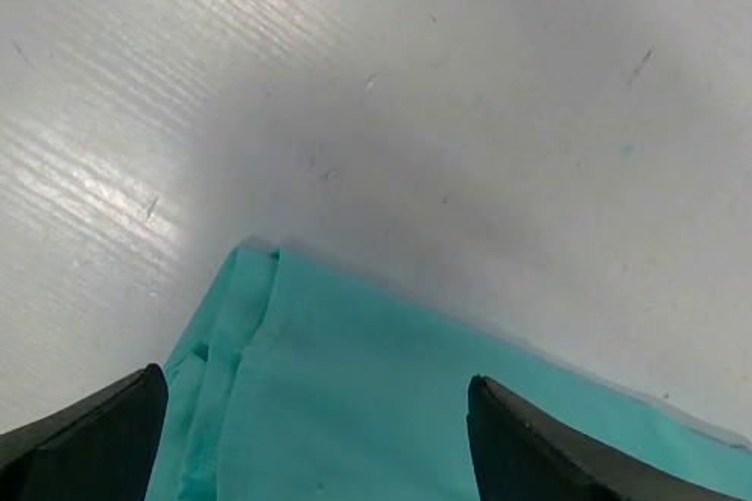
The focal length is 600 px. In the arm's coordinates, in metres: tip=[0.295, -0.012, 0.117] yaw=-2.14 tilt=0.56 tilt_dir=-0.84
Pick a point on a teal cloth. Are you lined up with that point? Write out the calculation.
Teal cloth: pixel (315, 498)
Where the gripper would land: (284, 277)
Error right in the picture ≈ 0.011 m
Error up in the picture ≈ -0.105 m
Picture right, in the arm's axes = (cos(yaw), sin(yaw)) = (cos(-2.14), sin(-2.14)) = (-0.539, -0.842)
Picture up, in the arm's axes = (-sin(yaw), cos(yaw)) = (0.842, -0.539)
Move = error right × picture right + error up × picture up = 0.011 × (-0.539, -0.842) + (-0.105) × (0.842, -0.539) = (-0.094, 0.047) m
Goal = tip + move = (0.295, -0.012) + (-0.094, 0.047) = (0.201, 0.035) m
Length of the move = √((-0.094)² + 0.047²) = 0.105 m
Lined up (within 0.02 m)? 0.105 ≥ 0.02, so no
